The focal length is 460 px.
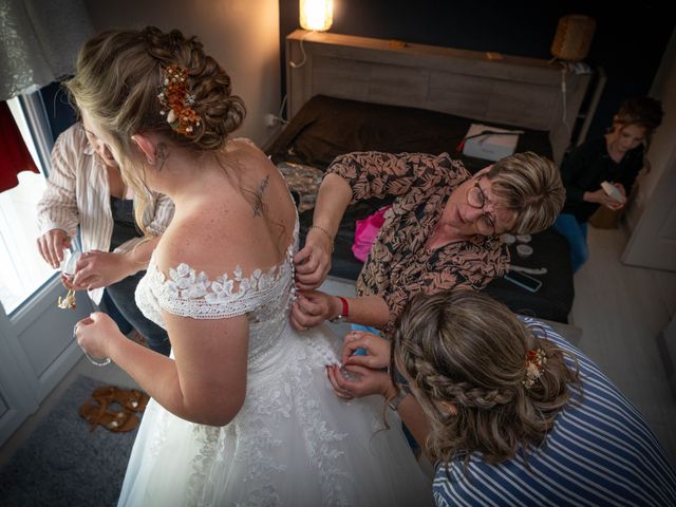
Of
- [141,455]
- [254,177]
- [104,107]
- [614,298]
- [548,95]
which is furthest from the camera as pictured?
[548,95]

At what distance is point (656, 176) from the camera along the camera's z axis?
10.5 feet

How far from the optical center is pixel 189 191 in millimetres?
936

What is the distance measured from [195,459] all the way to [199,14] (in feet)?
8.23

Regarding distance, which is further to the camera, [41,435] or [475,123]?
[475,123]

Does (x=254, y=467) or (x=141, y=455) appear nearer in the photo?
(x=254, y=467)

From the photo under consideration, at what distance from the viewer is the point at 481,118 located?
3.70m

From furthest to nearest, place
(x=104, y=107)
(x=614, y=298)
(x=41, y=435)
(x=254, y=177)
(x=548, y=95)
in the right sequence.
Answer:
1. (x=548, y=95)
2. (x=614, y=298)
3. (x=41, y=435)
4. (x=254, y=177)
5. (x=104, y=107)

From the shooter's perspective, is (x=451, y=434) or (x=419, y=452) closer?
(x=451, y=434)

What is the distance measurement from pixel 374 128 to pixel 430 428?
259 centimetres

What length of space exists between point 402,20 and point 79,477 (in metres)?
3.79

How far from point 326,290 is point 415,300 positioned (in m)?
1.14

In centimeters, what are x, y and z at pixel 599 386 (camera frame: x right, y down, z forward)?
(60, 30, 105)

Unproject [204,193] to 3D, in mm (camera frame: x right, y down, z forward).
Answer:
(-271, -121, 925)

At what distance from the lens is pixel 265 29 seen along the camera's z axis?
374cm

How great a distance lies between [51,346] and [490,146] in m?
2.79

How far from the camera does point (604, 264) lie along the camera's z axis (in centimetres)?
322

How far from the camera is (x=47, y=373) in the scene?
2.14 meters

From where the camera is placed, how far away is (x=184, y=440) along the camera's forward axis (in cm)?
121

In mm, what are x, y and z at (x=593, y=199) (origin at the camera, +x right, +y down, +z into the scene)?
(1422, -303, 2543)

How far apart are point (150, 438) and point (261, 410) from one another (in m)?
0.35

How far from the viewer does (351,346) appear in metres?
1.27

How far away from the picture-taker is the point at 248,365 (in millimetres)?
1188
